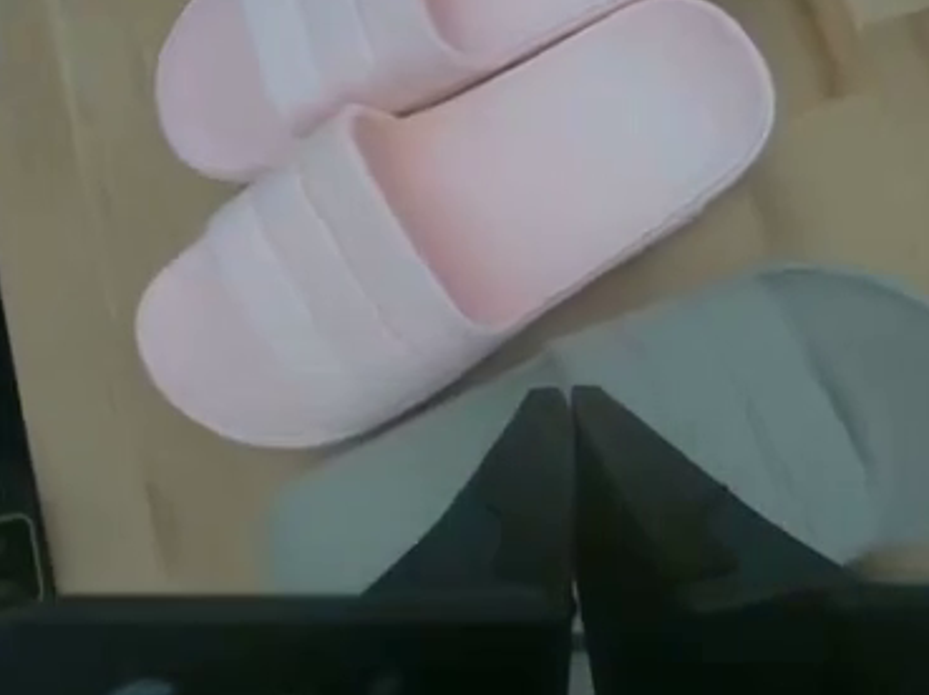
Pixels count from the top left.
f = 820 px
If the items were listed from top to bottom as they appear in the image, would the pink slide seen at (x=441, y=217) come after the grey slide seen at (x=799, y=373)?
=> No
If this photo were rotated a quarter turn counterclockwise, would the grey slide seen at (x=799, y=373) end up above or below the pink slide seen at (x=441, y=217)?
=> Above
Which has less clearance from the photo's top edge, the grey slide seen at (x=799, y=373) or the pink slide seen at (x=441, y=217)?
=> The pink slide
To nest the grey slide seen at (x=799, y=373) onto the pink slide seen at (x=441, y=217), which horizontal direction must the grey slide seen at (x=799, y=373) move as the camera sees it: right or left?
=> Left
